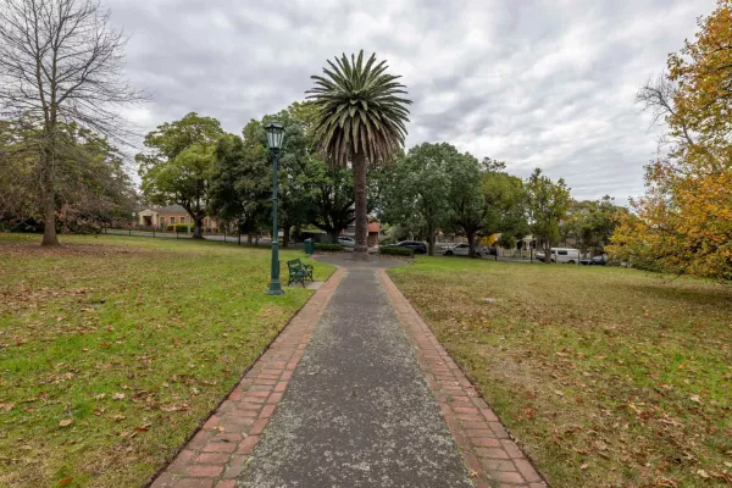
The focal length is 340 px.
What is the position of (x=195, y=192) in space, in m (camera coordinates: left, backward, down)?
(19.48, -38.59, -5.93)

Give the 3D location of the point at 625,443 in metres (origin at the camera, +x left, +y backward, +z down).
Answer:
(-2.50, -3.25, 1.92)

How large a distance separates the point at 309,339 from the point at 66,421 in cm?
343

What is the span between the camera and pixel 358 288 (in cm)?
1180

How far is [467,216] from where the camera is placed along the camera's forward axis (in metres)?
35.2

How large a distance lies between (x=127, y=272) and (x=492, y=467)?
12.5 m

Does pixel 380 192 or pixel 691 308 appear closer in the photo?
pixel 691 308

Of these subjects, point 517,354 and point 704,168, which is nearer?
point 517,354

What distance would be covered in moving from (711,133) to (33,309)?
2019 centimetres

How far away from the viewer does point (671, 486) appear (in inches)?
105

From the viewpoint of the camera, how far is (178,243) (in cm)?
3044

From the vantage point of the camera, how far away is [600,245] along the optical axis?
4825 centimetres

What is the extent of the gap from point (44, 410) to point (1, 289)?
694 cm

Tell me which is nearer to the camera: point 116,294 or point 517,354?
point 517,354

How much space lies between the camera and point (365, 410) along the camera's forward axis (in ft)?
12.2

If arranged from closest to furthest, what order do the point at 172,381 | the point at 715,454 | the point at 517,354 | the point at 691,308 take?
the point at 715,454 → the point at 172,381 → the point at 517,354 → the point at 691,308

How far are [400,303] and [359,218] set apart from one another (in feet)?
45.7

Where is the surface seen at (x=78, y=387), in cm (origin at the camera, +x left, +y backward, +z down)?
(329, -386, 164)

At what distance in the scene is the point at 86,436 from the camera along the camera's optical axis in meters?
3.04

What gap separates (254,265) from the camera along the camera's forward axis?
15.9m

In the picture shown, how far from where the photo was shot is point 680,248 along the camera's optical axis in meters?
11.8

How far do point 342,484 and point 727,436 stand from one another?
3.92 m

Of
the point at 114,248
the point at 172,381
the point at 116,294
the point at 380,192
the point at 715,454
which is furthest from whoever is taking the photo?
the point at 380,192
